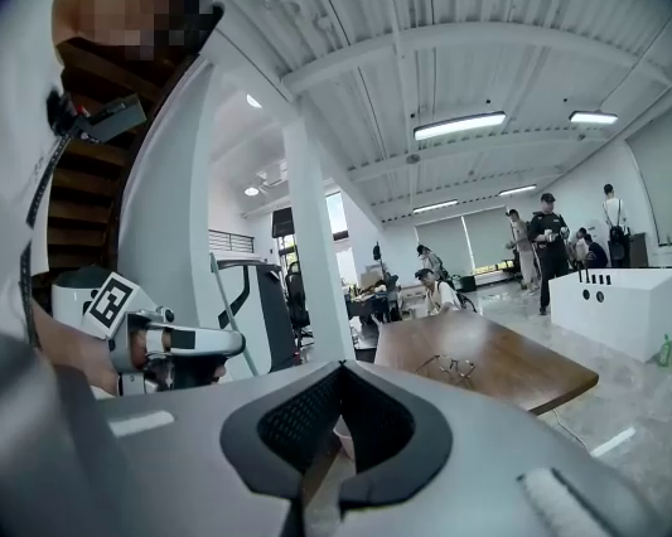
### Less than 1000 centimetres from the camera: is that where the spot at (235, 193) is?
yes

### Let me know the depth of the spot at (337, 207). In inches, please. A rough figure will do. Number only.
252

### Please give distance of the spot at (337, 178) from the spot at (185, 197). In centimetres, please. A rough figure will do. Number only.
244

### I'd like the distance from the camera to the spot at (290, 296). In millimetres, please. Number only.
2286

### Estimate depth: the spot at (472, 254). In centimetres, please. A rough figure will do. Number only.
443

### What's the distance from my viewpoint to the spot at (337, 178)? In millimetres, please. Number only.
2795

